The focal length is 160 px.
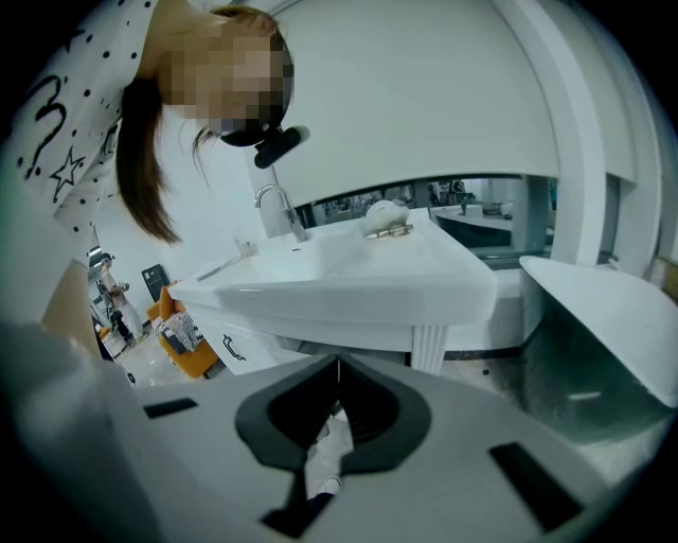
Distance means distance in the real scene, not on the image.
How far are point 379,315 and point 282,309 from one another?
136 millimetres

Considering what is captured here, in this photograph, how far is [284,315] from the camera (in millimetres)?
223

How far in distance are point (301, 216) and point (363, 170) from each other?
555mm

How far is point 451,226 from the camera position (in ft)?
3.982

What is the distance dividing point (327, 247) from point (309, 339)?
31.7 cm

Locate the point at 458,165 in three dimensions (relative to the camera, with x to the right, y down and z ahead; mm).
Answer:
(513, -474, 530)

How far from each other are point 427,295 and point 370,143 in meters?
0.782

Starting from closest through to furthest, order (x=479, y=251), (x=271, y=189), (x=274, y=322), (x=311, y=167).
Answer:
1. (x=274, y=322)
2. (x=271, y=189)
3. (x=311, y=167)
4. (x=479, y=251)

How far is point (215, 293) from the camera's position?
0.286 metres

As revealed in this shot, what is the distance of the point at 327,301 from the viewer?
18.2 cm

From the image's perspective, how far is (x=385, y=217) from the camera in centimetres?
44.8

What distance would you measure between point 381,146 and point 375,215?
0.430m

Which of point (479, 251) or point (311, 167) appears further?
point (479, 251)

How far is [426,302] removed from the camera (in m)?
0.141

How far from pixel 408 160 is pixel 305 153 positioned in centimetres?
52.1

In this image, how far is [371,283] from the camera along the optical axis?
6.33 inches

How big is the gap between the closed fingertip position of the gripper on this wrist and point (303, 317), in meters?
0.111

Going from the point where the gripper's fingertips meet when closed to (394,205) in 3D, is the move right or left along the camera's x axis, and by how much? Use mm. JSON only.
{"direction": "right", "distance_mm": 168}

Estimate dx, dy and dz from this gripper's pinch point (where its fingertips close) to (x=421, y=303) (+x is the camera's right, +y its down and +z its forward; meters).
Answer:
(0.084, -0.024, 0.037)

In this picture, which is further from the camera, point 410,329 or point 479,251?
point 479,251

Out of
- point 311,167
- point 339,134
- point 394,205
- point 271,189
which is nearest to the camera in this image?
point 394,205

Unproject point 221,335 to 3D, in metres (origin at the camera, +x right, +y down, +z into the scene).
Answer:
(-0.455, 0.235, 0.506)

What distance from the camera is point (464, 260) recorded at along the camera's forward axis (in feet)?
0.554

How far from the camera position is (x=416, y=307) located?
14.6 centimetres

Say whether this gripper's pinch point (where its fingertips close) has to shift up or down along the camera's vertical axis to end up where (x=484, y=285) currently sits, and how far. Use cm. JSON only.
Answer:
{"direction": "up", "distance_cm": 4.2}

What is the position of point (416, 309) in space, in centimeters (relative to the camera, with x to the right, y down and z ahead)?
(7.4, 3.5, 14.7)

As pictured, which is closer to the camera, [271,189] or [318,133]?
[271,189]
